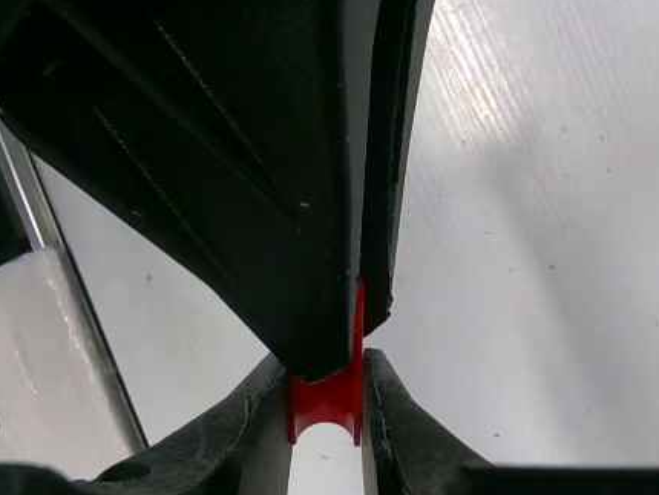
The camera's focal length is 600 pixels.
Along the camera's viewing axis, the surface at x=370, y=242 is 122 millimetres out.
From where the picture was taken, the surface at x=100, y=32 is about 89 millimetres away.
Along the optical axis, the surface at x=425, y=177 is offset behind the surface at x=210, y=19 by 265 millimetres.
